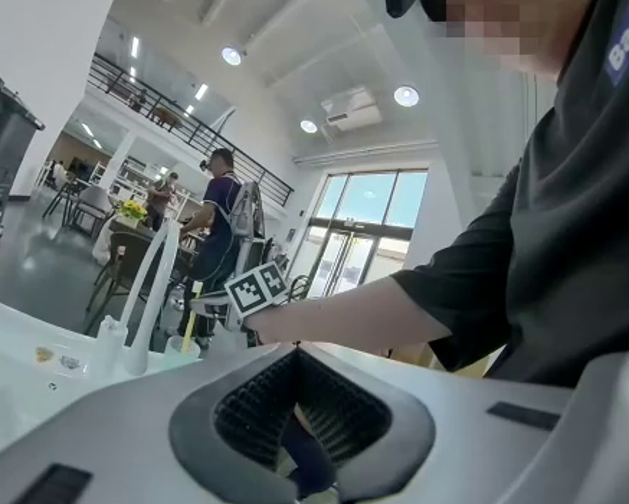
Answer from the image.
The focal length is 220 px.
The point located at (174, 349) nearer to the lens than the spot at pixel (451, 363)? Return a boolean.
False
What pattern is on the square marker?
Black and white blocks, like a coded tag
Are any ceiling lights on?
Yes, several are lit
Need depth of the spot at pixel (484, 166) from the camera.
1.96 meters
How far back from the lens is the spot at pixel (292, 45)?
3.79 meters
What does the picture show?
A tilted wide-angle view past a gripper shows a person in a dark shirt reaching out beside a white sink, with other people, tables and chairs in a bright, high-ceilinged room behind.
